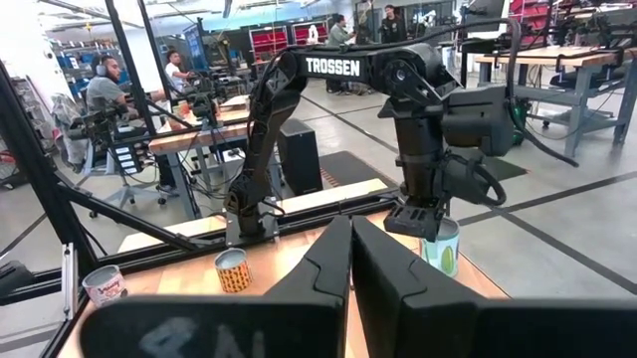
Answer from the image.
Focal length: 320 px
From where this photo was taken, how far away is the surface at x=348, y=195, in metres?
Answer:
0.921m
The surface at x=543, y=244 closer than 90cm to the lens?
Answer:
no
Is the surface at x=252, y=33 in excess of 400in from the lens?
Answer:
no
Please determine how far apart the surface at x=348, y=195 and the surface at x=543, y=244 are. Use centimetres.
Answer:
163.9cm
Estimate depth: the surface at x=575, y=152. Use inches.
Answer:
118.5in
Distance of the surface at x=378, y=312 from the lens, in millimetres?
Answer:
72mm
